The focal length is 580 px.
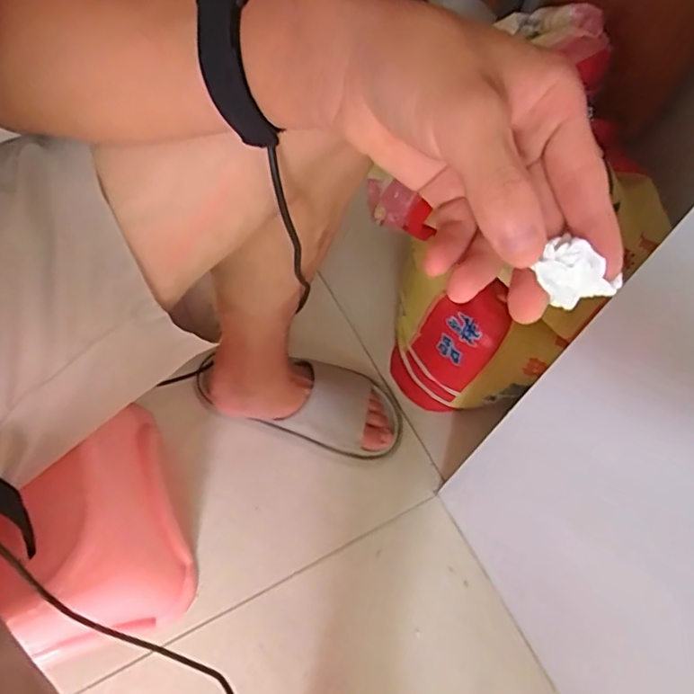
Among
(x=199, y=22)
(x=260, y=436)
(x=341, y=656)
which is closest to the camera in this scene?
(x=199, y=22)

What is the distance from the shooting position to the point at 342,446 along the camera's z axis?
716 millimetres

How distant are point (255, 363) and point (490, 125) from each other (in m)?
0.45

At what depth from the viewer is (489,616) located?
66.5 cm

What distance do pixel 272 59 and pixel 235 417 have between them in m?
0.54

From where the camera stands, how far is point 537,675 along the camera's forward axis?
630 millimetres

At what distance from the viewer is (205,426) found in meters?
0.74

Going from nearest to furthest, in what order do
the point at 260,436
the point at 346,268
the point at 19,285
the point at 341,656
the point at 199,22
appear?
1. the point at 199,22
2. the point at 19,285
3. the point at 341,656
4. the point at 260,436
5. the point at 346,268

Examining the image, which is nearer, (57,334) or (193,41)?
(193,41)

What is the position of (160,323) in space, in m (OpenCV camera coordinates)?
(-0.126, -0.016, 0.392)

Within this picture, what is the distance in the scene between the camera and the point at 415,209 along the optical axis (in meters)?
0.62

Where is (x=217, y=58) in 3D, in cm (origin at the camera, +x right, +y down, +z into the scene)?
(-5.8, -12.8, 25.7)

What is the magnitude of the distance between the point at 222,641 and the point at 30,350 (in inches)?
16.72

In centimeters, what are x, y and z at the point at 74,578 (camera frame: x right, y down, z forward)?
(-24.0, 20.3, 50.8)

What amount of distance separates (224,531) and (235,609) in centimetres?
8.7

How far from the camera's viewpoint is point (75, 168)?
0.33m

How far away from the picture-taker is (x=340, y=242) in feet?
2.84

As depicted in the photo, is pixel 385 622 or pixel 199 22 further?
pixel 385 622

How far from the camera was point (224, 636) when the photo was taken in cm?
64.1

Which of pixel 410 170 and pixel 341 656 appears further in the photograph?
pixel 341 656

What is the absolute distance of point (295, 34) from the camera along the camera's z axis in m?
0.24

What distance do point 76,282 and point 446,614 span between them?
1.787ft

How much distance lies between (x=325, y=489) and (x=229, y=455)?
0.424 ft
